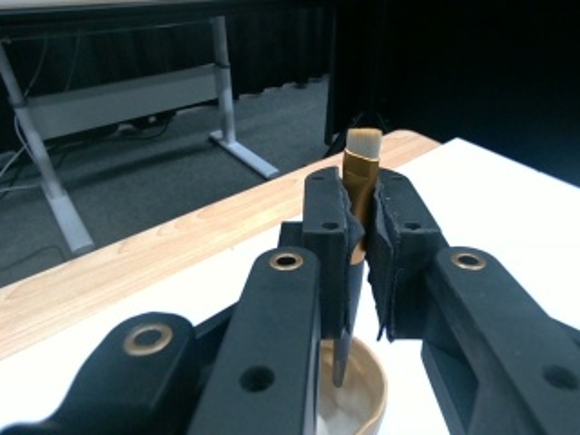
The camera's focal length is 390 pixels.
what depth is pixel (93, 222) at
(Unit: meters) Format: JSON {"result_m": 1.470}
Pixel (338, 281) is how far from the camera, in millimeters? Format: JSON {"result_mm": 85}
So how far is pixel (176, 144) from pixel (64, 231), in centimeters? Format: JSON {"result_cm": 74.1}
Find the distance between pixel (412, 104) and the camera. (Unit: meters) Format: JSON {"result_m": 1.287}
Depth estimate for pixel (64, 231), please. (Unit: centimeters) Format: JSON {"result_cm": 137.4}
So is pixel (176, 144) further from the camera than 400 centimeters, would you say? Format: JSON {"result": false}
